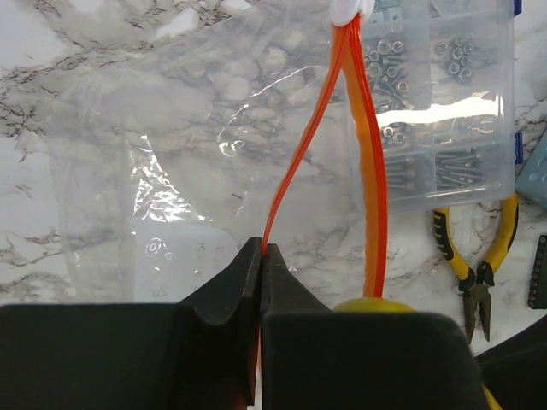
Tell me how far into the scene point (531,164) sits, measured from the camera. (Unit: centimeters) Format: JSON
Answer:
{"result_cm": 30.9}
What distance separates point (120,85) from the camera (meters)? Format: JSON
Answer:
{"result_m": 0.298}
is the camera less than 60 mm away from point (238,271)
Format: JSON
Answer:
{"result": false}
